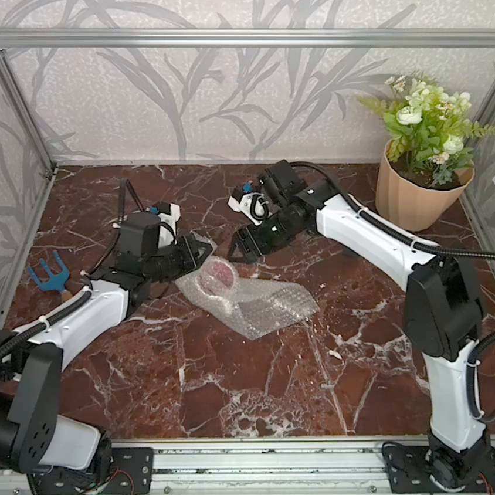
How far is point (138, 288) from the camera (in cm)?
66.5
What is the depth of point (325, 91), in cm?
109.7
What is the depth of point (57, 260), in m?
1.027
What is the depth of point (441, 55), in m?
1.023
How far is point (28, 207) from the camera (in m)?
1.182
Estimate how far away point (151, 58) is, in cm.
102.0
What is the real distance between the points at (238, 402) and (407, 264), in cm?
46.6
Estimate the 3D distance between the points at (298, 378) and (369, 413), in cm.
14.5
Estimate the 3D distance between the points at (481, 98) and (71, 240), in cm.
110.1
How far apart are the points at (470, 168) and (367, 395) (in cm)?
54.9
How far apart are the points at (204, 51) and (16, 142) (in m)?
0.545
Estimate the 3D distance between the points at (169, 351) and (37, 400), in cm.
47.3
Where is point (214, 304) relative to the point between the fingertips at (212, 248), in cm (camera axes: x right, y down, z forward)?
0.5, 11.4, 0.5
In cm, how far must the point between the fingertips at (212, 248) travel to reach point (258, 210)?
13.1
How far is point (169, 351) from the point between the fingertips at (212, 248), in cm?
23.0
